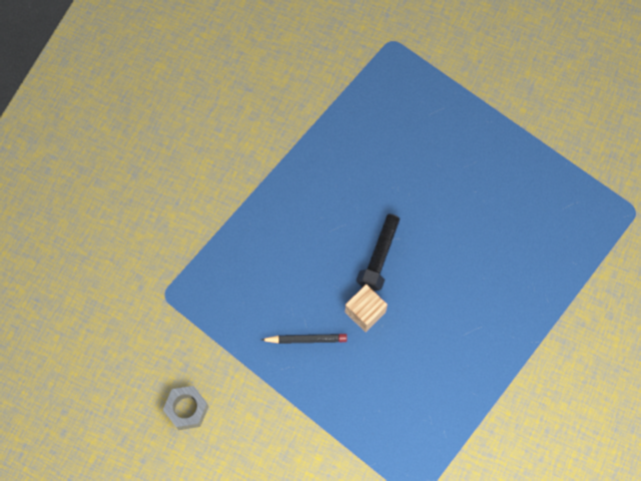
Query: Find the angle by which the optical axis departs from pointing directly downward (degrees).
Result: Around 20°
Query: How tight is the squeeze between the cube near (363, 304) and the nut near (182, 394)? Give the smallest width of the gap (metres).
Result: Around 0.171 meters
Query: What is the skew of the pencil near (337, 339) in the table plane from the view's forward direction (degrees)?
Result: Around 88°
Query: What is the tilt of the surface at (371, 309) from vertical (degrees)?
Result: Around 90°
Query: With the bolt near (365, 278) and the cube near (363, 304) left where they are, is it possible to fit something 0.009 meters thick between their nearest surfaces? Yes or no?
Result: No
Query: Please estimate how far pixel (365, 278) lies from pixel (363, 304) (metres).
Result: Around 0.030 meters
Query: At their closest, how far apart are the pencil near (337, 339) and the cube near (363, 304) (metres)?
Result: Around 0.016 meters
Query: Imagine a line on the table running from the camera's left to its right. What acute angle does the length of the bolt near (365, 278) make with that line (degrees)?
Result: Around 70°
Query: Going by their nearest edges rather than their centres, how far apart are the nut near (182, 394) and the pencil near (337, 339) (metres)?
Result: Around 0.083 meters
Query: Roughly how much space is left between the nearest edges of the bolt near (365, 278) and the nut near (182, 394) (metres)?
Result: Around 0.199 meters
